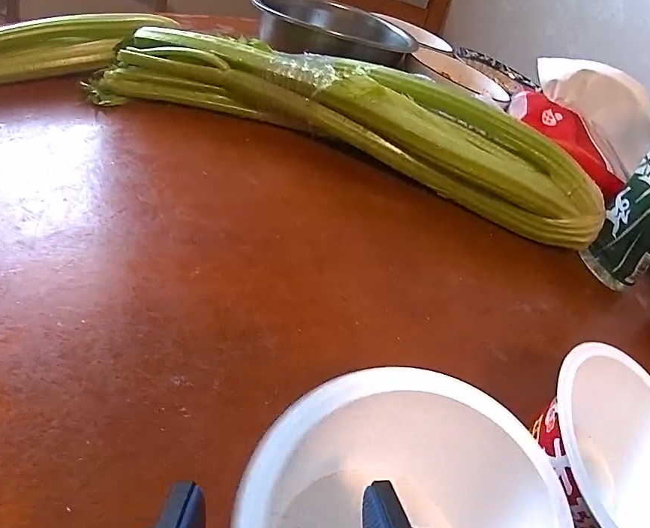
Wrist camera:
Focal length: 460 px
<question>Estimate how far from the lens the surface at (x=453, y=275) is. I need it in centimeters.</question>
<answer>27.6 centimeters.</answer>
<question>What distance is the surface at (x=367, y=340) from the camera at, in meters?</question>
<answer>0.216 meters.</answer>
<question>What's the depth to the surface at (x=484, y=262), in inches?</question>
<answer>11.8 inches.</answer>
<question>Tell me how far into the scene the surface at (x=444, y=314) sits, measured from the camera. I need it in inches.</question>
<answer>9.7 inches.</answer>
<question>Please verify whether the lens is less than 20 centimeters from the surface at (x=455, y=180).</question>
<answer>No.</answer>
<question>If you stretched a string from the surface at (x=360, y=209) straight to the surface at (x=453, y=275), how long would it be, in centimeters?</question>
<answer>7.0 centimeters.</answer>
